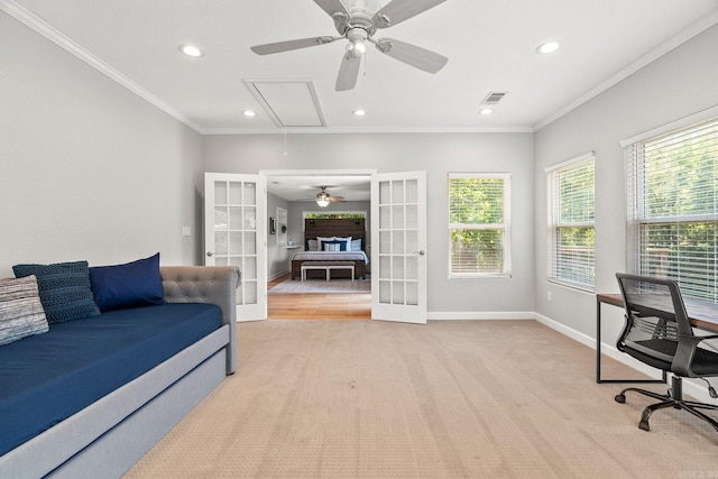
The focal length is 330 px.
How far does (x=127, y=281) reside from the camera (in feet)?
8.11

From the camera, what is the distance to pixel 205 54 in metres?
2.67

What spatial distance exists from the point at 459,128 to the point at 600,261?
231 centimetres

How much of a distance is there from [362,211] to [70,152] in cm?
846

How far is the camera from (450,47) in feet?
8.46

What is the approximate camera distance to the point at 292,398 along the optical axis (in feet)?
7.55

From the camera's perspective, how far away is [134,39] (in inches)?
97.6

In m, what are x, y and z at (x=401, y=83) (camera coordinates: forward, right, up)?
(3.17, 0.40, 1.50)

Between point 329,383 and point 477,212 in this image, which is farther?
point 477,212

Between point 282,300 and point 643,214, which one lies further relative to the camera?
point 282,300

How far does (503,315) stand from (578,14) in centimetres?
341

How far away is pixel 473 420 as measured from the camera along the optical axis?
2.02 metres

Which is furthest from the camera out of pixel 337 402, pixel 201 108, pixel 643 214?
pixel 201 108

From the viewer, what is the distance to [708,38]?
2230mm

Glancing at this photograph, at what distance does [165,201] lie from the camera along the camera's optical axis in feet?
12.2

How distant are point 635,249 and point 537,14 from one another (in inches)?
82.7

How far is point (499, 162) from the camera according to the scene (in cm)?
444

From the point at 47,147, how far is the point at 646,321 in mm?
4230

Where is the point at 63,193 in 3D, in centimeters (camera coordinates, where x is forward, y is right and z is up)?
(245, -220, 34)

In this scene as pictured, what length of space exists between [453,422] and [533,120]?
3784 mm

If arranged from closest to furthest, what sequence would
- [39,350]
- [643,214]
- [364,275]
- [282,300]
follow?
[39,350] < [643,214] < [282,300] < [364,275]

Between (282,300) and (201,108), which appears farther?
(282,300)

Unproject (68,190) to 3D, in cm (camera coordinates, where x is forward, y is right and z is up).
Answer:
(250, -220, 37)
